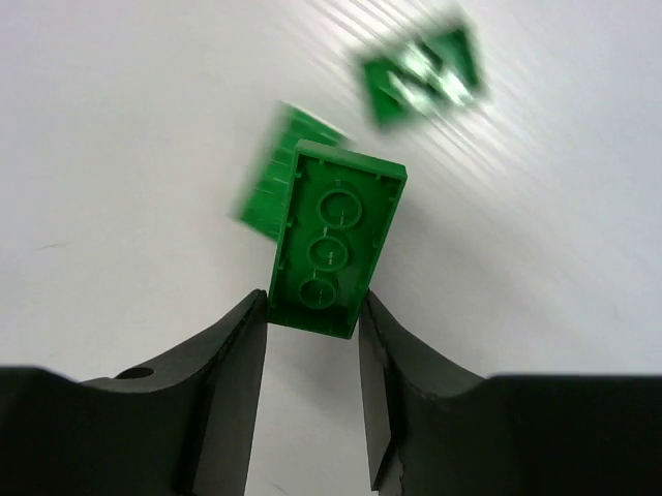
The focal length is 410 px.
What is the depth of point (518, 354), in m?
0.211
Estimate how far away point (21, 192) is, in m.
0.234
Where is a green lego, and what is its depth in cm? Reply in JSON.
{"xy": [343, 193], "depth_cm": 11.4}
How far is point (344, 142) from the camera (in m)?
0.194
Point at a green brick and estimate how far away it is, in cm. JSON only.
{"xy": [424, 72], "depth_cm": 16.4}
